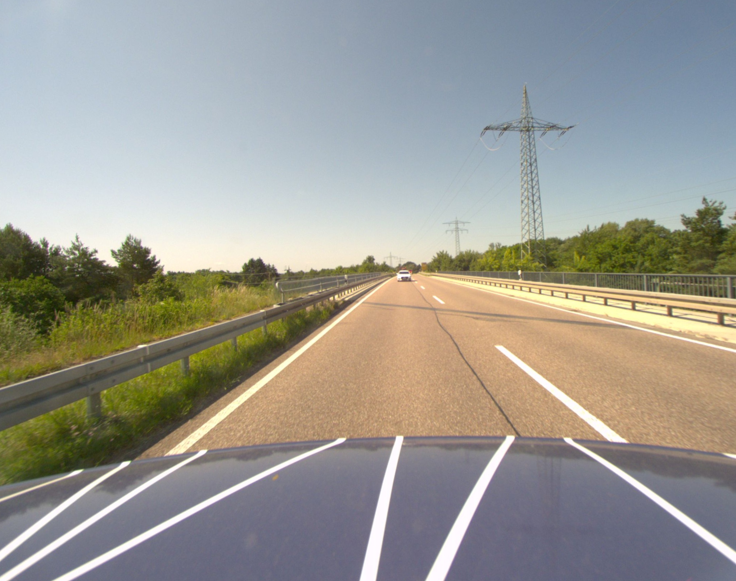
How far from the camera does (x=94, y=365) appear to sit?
7.34 metres

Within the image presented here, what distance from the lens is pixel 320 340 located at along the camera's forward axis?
8.19 m

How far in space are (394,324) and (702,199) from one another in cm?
4278

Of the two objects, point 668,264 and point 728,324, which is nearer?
point 728,324

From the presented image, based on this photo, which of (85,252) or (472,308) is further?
(85,252)

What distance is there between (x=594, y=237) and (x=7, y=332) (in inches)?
2816

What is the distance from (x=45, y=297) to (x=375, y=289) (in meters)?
33.5

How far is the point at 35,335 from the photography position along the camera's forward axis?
422 inches

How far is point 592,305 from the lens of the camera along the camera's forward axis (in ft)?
37.2

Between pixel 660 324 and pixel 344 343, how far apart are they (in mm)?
7886

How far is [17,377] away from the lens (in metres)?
6.20

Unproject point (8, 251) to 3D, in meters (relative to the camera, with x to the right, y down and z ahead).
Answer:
(-41.05, -4.71, 42.26)

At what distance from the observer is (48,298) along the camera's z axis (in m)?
34.2

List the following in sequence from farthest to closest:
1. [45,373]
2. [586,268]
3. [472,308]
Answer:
1. [586,268]
2. [472,308]
3. [45,373]

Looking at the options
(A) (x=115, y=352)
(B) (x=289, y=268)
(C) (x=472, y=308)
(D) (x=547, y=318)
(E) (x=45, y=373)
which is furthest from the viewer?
(B) (x=289, y=268)

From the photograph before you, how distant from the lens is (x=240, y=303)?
1411 centimetres

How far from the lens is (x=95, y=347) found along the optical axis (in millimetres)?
7658

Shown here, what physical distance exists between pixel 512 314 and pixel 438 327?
3.63 meters

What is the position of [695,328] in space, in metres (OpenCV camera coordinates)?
(7.63, 0.90, 6.91)

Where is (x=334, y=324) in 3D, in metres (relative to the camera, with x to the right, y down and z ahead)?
(-0.95, 1.05, 10.41)

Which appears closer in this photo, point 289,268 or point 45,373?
point 45,373

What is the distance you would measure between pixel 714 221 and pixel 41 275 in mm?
76544

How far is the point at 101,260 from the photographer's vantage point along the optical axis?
45066mm
